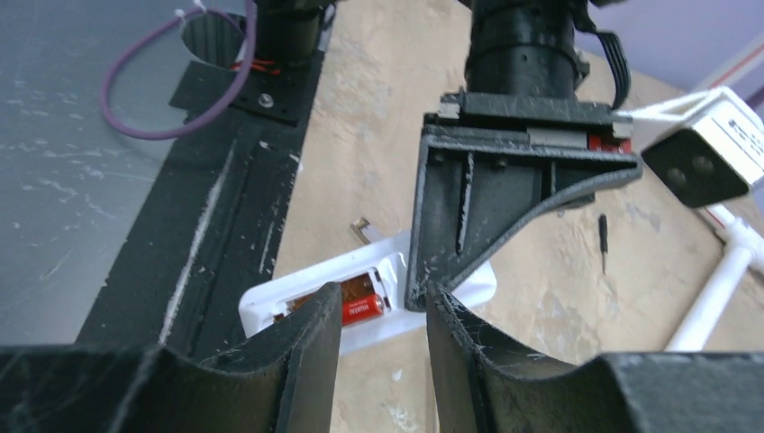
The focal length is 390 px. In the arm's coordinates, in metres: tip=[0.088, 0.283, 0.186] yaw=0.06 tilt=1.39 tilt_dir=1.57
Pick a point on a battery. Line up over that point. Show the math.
Battery: at (364, 308)
Where the gripper would land: (350, 333)
Offset right in the image ~ 0.004 m
Offset up in the image ~ 0.009 m
Image right, in the arm's axes = (cos(yaw), sin(yaw)) = (cos(0.06), sin(0.06)) = (0.998, 0.060)
Image up, in the arm's axes = (-sin(yaw), cos(yaw)) = (-0.060, 0.998)
Move = offset right * image right + offset up * image up = 0.004 * (0.998, 0.060) + 0.009 * (-0.060, 0.998) = (0.003, 0.009) m
Goal = tip + move = (0.088, 0.283) + (0.003, 0.009) = (0.091, 0.292) m
Length of the move = sqrt(0.003**2 + 0.009**2) = 0.009 m
Lined up already (within 0.02 m)? 0.009 < 0.02, so yes
